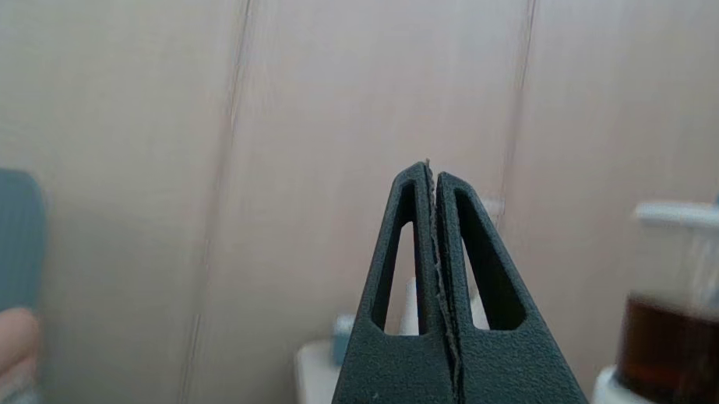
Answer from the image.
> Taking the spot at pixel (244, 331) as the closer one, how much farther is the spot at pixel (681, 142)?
My estimate is 0.22 m.
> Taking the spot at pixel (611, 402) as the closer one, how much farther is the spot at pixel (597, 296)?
My estimate is 1.13 m.
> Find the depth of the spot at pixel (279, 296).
About 1.45 m from the camera.
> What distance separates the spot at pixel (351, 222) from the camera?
The camera is 1.47 m from the spot at pixel (351, 222).
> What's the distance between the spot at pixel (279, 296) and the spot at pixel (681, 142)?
Around 1.42 m.
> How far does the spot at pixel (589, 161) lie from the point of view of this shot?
It's about 1.60 m away.
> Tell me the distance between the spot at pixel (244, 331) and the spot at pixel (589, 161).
Around 1.19 m, point to point.
